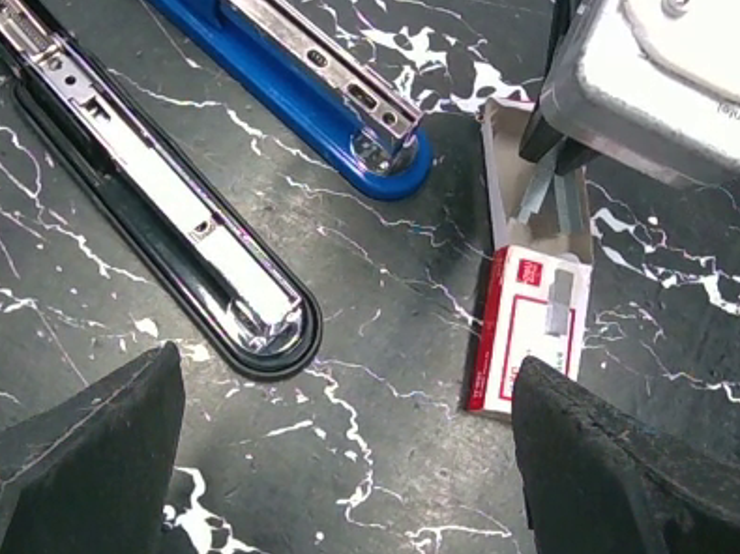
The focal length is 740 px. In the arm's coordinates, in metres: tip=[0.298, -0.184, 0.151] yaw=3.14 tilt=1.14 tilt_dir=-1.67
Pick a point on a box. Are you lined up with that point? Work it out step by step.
Box: pixel (538, 291)
Going straight down, the gripper lands at: (276, 424)
Error right in the picture: about 0.101 m
Error up in the picture: about 0.052 m
Picture right, in the arm's axes = (cos(yaw), sin(yaw)) = (cos(3.14), sin(3.14)) = (-1.000, 0.002)
Picture up, in the arm's axes = (-sin(yaw), cos(yaw)) = (-0.002, -1.000)
Move = error right * picture right + error up * picture up = 0.101 * (-1.000, 0.002) + 0.052 * (-0.002, -1.000) = (-0.101, -0.052) m
Goal = tip + move = (0.298, -0.184) + (-0.101, -0.052) = (0.197, -0.236) m
Distance to move = sqrt((-0.101)^2 + (-0.052)^2) = 0.114 m
Lined up (within 0.02 m)? 0.114 >= 0.02, so no
